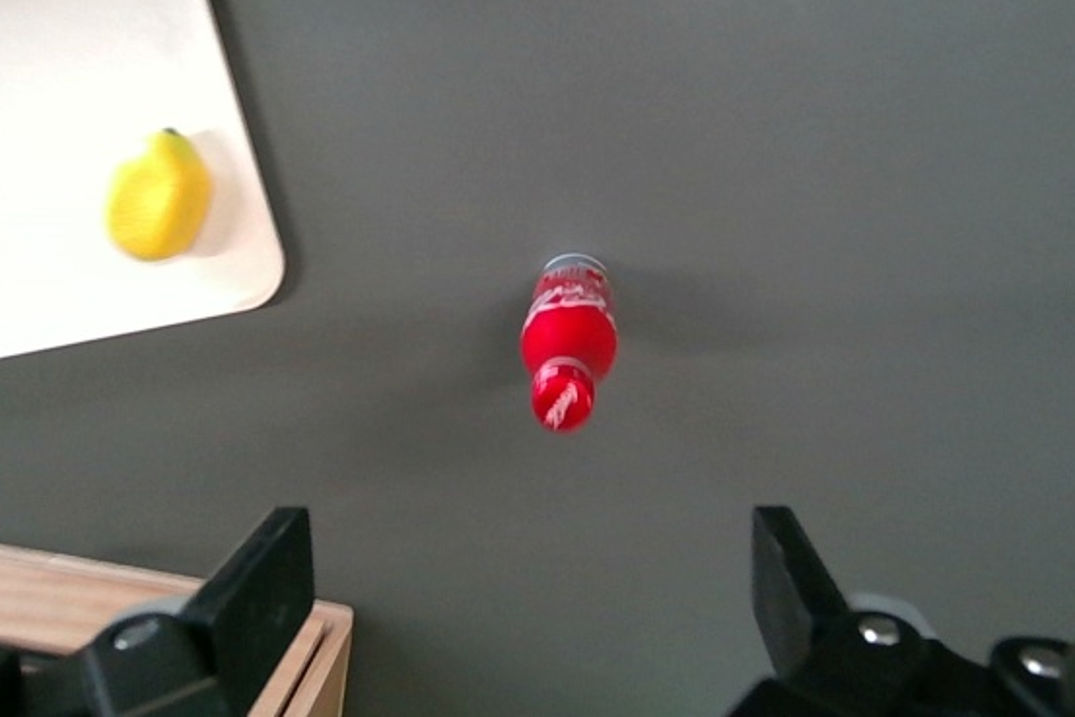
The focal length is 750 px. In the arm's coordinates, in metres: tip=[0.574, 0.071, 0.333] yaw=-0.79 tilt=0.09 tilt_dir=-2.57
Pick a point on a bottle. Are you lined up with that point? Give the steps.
Bottle: at (568, 341)
Going straight down, the gripper lands at: (567, 233)
Error right in the picture ≈ 0.004 m
Error up in the picture ≈ -0.027 m
Picture right, in the arm's axes = (cos(yaw), sin(yaw)) = (cos(-0.79), sin(-0.79)) = (0.704, -0.710)
Picture up, in the arm's axes = (-sin(yaw), cos(yaw)) = (0.710, 0.704)
Move = error right * picture right + error up * picture up = 0.004 * (0.704, -0.710) + (-0.027) * (0.710, 0.704) = (-0.016, -0.022) m
Goal = tip + move = (0.574, 0.071) + (-0.016, -0.022) = (0.558, 0.049) m
Distance to move = sqrt((-0.016)^2 + (-0.022)^2) = 0.027 m
Lined up (within 0.02 m)? 0.027 >= 0.02, so no
